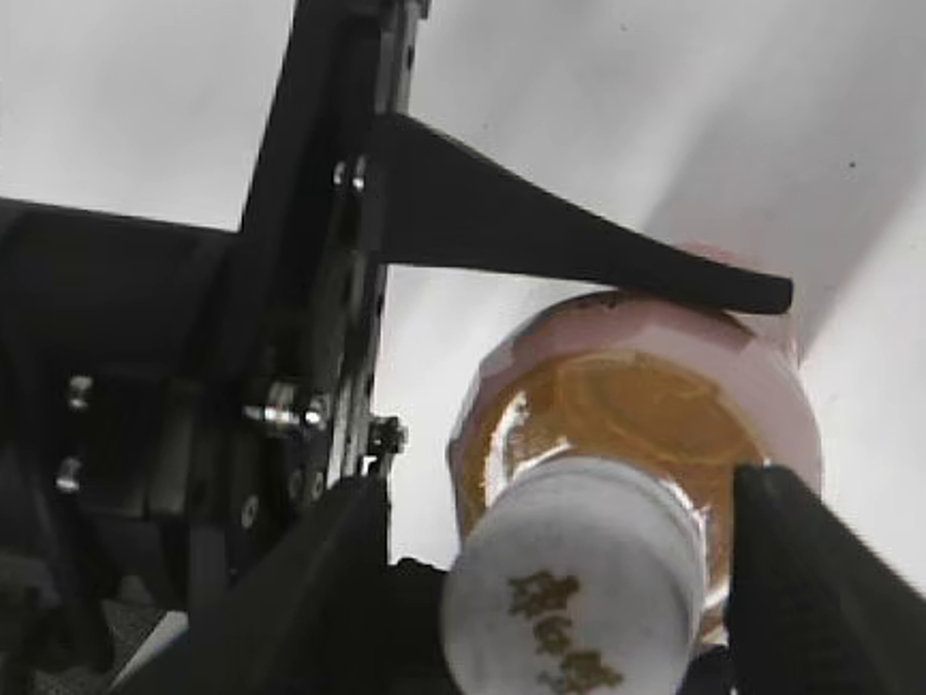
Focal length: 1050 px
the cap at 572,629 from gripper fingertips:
1 centimetre.
